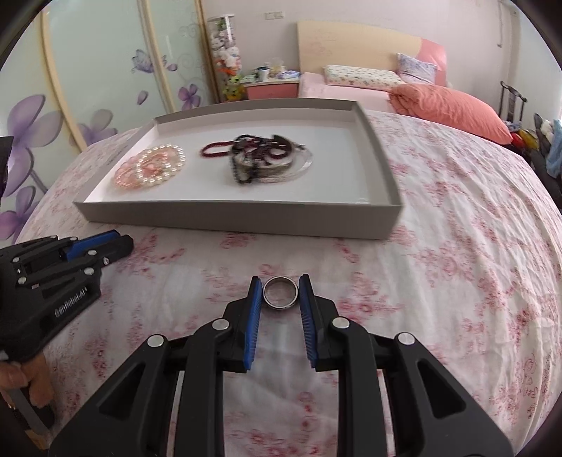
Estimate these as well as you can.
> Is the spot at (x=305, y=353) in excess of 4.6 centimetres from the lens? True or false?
true
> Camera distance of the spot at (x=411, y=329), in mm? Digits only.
102
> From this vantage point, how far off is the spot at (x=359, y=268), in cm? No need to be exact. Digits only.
13
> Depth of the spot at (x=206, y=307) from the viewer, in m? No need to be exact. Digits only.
0.12
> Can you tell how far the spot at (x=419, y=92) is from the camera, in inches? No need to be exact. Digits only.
30
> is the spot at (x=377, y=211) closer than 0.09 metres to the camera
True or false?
false
